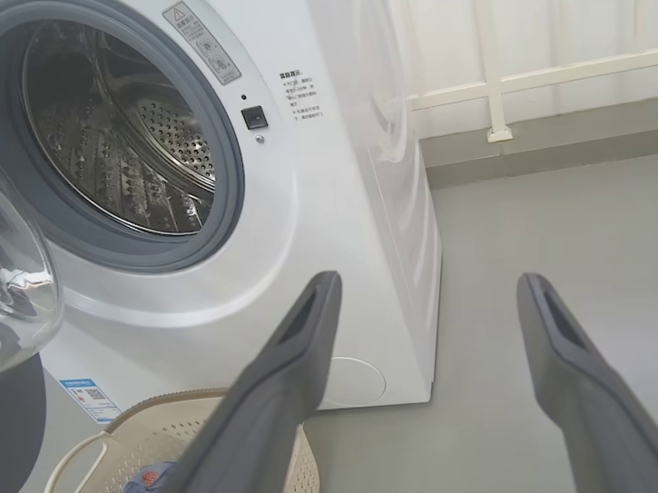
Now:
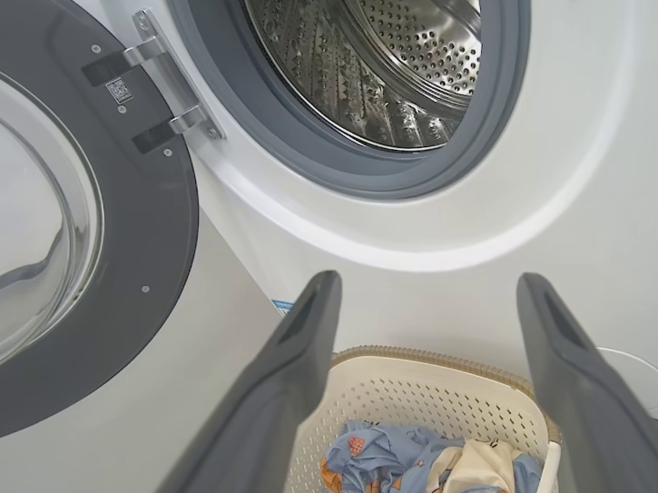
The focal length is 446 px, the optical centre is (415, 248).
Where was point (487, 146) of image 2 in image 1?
[230, 228]
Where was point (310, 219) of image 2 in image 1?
[96, 295]
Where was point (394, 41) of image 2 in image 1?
[174, 146]
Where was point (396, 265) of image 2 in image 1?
[175, 323]
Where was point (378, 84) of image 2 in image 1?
[161, 181]
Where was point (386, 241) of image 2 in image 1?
[166, 305]
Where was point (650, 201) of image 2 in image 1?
[328, 254]
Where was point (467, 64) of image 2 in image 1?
hidden
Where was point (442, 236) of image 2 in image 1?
[210, 295]
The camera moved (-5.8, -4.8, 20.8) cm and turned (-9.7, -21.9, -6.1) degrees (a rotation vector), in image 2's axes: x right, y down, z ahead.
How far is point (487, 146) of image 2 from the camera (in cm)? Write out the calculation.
In image 1: (230, 228)
Lens distortion: small
Without the rotation = (230, 228) rotated by (9.7, 21.9, 6.1) degrees = (415, 145)
Disparity in x = 415 - 487 = -72 px
Pixels from centre = 415 - 415 = 0 px
Depth = (focal length × move right - pixels from centre × move ahead) / disparity = (446 × (-5.8) - 0 × 20.8) / (-72) = (-2586.8 - 0) / (-72) = -2586.8 / (-72) = 35.9 cm
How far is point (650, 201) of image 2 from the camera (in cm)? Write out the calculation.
In image 1: (328, 254)
Lens distortion: small
Without the rotation = (328, 254) rotated by (9.7, 21.9, 6.1) degrees = (505, 177)
Disparity in x = 505 - 650 = -145 px
Pixels from centre = 505 - 415 = 90 px
Depth = (focal length × move right - pixels from centre × move ahead) / disparity = (446 × (-5.8) - 90 × 20.8) / (-145) = (-2586.8 - 1872) / (-145) = -4458.8 / (-145) = 30.8 cm
